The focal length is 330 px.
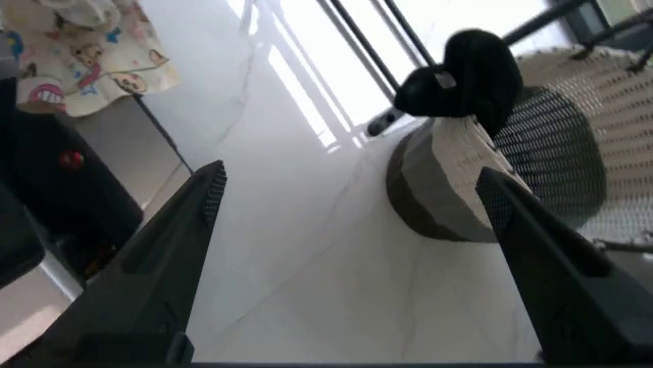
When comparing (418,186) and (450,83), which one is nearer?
(450,83)

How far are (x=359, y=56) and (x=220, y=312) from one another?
739mm

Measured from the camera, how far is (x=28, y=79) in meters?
0.45

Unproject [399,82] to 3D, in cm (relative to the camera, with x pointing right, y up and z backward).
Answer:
(21.2, 28.3, -93.4)

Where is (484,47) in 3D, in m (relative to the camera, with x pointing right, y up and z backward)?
(0.200, 0.169, -0.411)

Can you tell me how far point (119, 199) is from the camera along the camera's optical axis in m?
0.49

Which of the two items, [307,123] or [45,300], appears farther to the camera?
[307,123]

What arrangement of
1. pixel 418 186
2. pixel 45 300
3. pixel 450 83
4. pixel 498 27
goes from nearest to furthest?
1. pixel 45 300
2. pixel 450 83
3. pixel 418 186
4. pixel 498 27

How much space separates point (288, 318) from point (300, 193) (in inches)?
11.98

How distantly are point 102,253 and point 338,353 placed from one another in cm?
58.9

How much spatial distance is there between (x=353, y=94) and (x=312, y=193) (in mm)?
291

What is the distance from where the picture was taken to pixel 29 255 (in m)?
0.28

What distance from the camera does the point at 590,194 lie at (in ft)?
2.48

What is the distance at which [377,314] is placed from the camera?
2.840 feet

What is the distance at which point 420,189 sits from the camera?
2.284 ft

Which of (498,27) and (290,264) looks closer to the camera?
(290,264)

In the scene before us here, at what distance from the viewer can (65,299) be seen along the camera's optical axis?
0.28m

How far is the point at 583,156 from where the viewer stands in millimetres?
756

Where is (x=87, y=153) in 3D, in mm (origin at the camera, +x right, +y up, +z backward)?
(-350, 42, -481)

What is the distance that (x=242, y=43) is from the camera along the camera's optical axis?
80.9 cm

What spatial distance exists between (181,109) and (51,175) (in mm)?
331

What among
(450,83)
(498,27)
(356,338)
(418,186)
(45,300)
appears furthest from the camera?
(498,27)

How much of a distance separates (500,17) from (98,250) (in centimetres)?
125.9
